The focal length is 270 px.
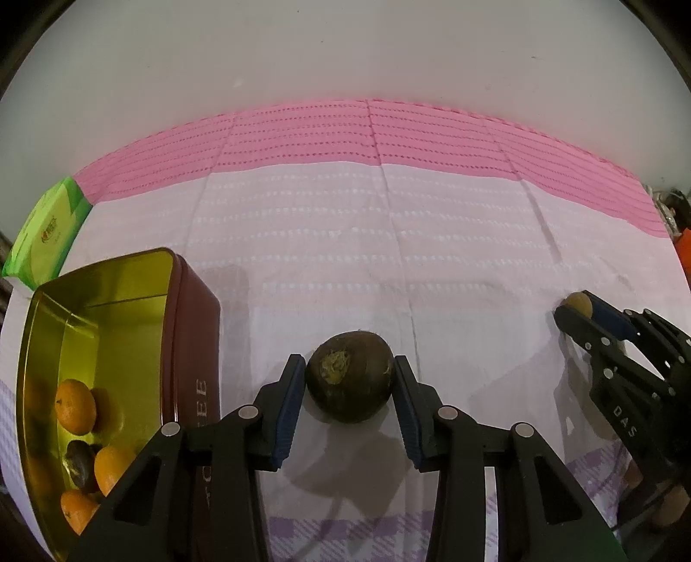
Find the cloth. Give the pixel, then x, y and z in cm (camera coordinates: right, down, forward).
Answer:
(432, 260), at (5.7, -2.1, 16.7)

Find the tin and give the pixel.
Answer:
(104, 329)

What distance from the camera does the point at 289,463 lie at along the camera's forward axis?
112 millimetres

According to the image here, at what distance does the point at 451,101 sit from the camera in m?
0.26

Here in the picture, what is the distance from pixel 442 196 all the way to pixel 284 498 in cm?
23.1

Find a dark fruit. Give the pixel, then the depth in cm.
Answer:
(351, 383), 10.0 cm

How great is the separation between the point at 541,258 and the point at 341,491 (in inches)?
8.33

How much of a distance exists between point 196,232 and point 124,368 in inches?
4.52

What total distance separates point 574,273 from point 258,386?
9.76 inches

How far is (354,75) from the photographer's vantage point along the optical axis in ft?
0.80

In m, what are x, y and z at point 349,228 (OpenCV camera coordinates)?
(0.003, -0.043, 0.177)

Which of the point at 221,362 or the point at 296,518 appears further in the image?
the point at 221,362

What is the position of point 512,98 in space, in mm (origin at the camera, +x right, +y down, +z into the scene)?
(228, -264, 235)

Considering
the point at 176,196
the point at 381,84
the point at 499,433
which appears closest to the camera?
the point at 499,433

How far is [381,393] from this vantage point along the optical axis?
99 millimetres

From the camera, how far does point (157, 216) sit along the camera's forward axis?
0.19 metres

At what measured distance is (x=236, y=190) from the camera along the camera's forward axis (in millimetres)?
199

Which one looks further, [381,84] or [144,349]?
[381,84]

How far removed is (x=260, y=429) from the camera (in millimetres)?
69

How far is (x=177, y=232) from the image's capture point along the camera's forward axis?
7.04 inches
